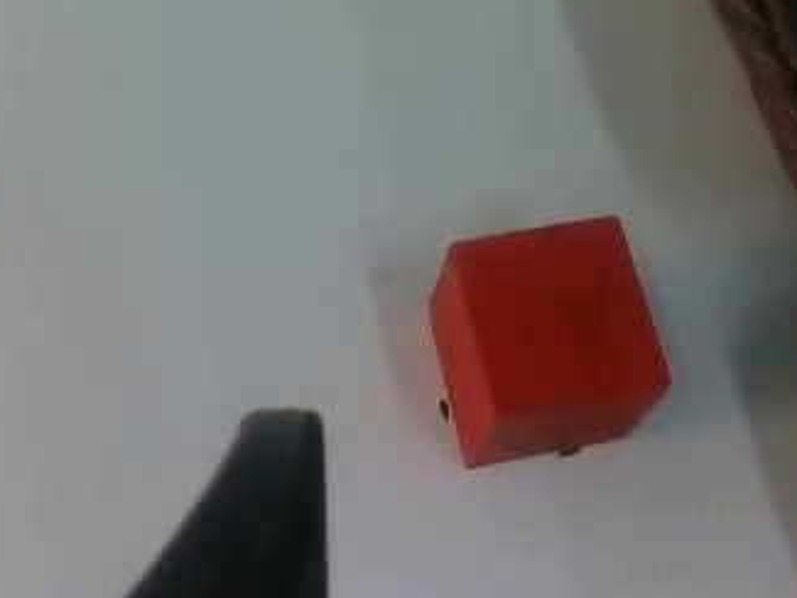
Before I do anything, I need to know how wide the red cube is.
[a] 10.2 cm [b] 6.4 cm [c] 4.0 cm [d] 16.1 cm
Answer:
[b] 6.4 cm
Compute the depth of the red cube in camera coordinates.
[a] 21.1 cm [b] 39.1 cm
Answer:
[b] 39.1 cm
